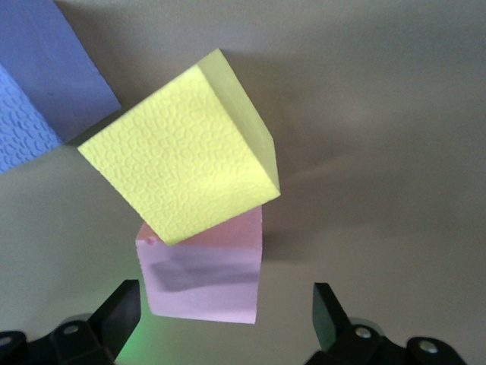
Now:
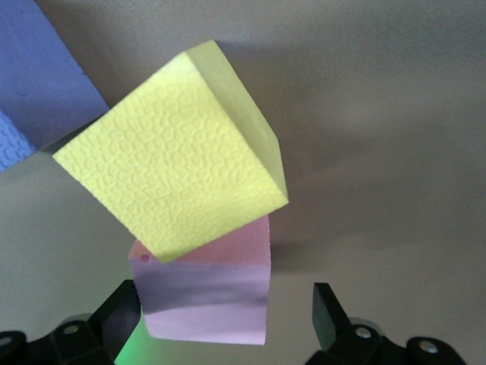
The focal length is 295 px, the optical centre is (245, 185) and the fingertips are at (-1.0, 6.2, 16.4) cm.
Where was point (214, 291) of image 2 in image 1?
[211, 273]
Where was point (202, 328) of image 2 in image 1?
[199, 306]
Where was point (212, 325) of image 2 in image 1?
[208, 304]
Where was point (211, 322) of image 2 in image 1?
[207, 302]
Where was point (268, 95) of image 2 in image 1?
[266, 99]
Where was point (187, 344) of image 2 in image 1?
[185, 321]
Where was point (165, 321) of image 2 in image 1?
[167, 299]
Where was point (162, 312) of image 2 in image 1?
[164, 291]
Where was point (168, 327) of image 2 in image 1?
[168, 305]
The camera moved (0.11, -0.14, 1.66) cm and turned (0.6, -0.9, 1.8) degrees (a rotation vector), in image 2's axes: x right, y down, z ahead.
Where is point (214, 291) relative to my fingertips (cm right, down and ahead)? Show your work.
Match in image 1: (211, 273)
Lens distortion: small
With the camera's turn undone = (211, 273) rotated by (-0.6, 0.9, -1.8) degrees = (218, 277)
Shift in y = 277 - 291 = -14 px
Pixels from centre = 277 - 185 = 92 px
Depth = (focal length * move down - pixels from centre * move ahead) / shift = (295 * (-0.14) - 92 * 1.66) / (-14) = (-41.3 - 152.72) / (-14) = -194.02 / (-14) = 13.9 cm
Right of the camera = (x - centre x) * depth / focal length = (214 - 245) * 13.9 / 295 = -1.5 cm
Down from the camera = (y - centre y) * depth / focal length = (291 - 185) * 13.9 / 295 = 5.0 cm
Offset = (right, down, depth) - fingertips = (-1.5, 5.0, 13.9) - (-1.0, 6.2, 16.4) = (-0.5, -1.2, -2.5) cm
Between the fingers? maybe
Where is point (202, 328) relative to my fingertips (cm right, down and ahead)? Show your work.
Match in image 1: (199, 306)
Lens distortion: small
With the camera's turn undone = (199, 306) rotated by (-0.6, 0.9, -1.8) degrees = (207, 311)
Shift in y = 311 - 328 = -17 px
Pixels from centre = 311 - 185 = 126 px
Depth = (focal length * move down - pixels from centre * move ahead) / shift = (295 * (-0.14) - 126 * 1.66) / (-17) = (-41.3 - 209.16) / (-17) = -250.46 / (-17) = 14.7 cm
Right of the camera = (x - centre x) * depth / focal length = (202 - 245) * 14.7 / 295 = -2.1 cm
Down from the camera = (y - centre y) * depth / focal length = (328 - 185) * 14.7 / 295 = 7.1 cm
Offset = (right, down, depth) - fingertips = (-2.1, 7.1, 14.7) - (-1.0, 6.2, 16.4) = (-1.1, 0.9, -1.7) cm
Between the fingers? yes
